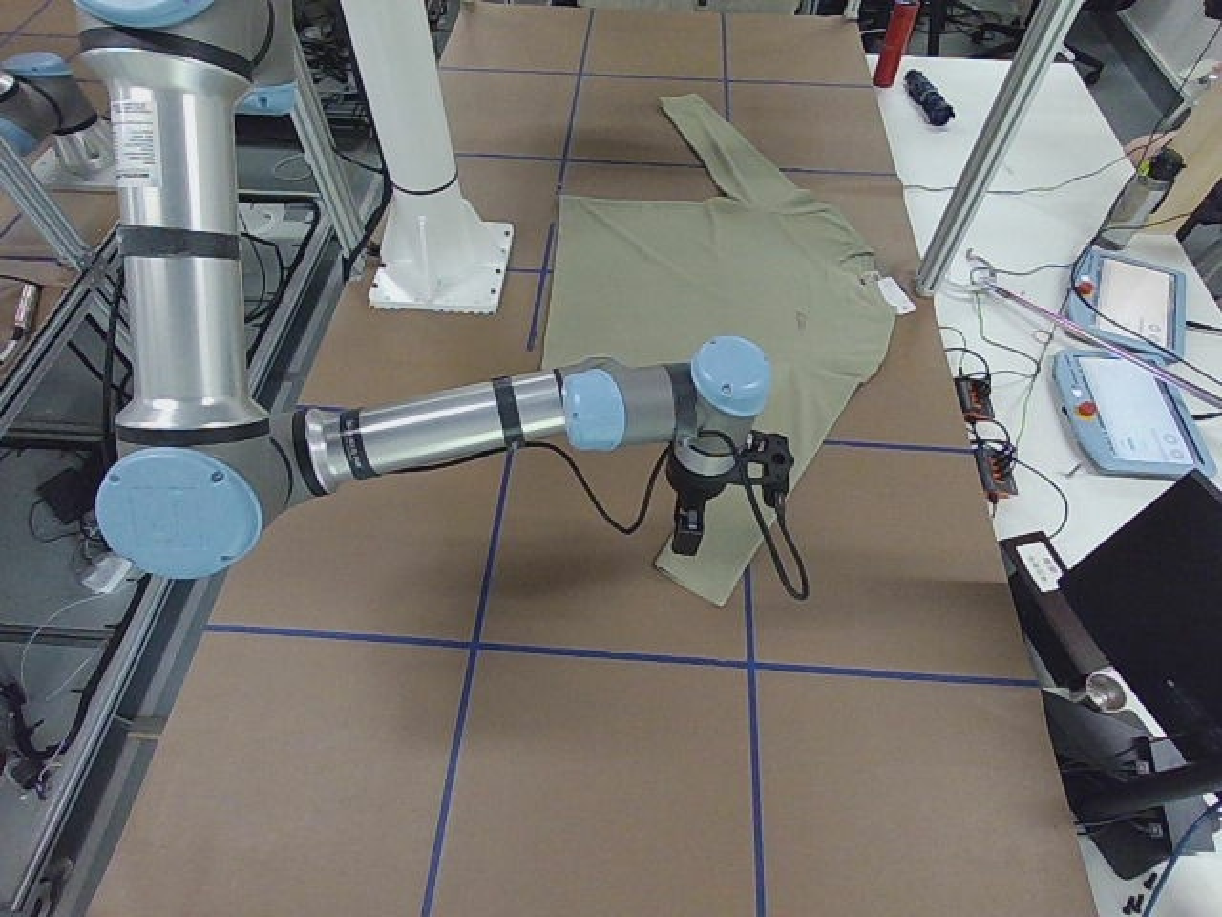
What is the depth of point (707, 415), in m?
0.66
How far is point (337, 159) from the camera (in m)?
1.30
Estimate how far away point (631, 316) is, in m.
1.40
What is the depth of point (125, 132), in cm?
53.3
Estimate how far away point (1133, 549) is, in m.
0.88
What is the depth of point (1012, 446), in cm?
131.6
